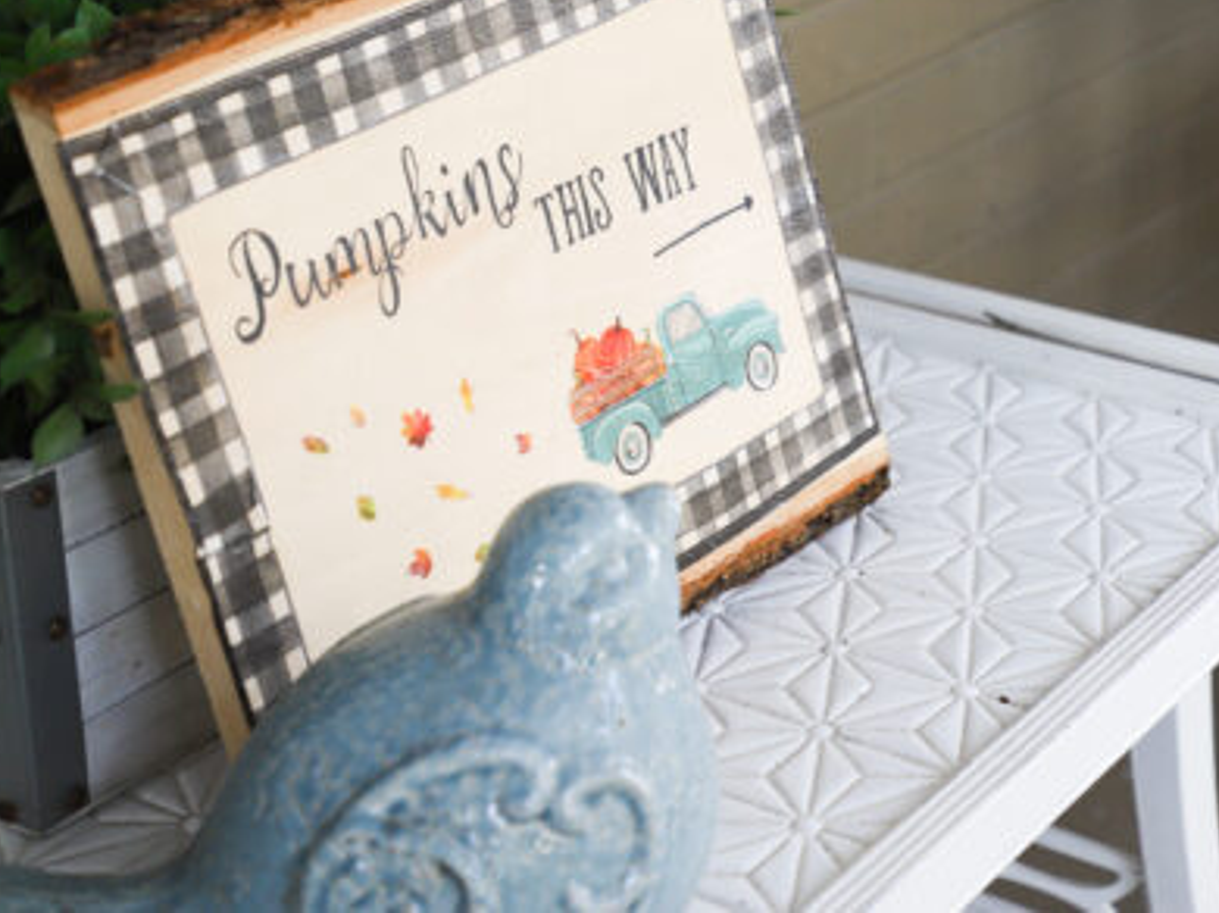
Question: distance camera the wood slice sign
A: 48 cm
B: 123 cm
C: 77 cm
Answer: B: 123 cm

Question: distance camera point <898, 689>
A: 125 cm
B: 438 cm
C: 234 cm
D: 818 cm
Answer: A: 125 cm

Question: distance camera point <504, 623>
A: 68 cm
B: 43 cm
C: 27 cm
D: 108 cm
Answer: D: 108 cm

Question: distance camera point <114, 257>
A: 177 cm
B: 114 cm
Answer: B: 114 cm

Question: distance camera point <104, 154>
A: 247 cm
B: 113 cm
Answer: B: 113 cm

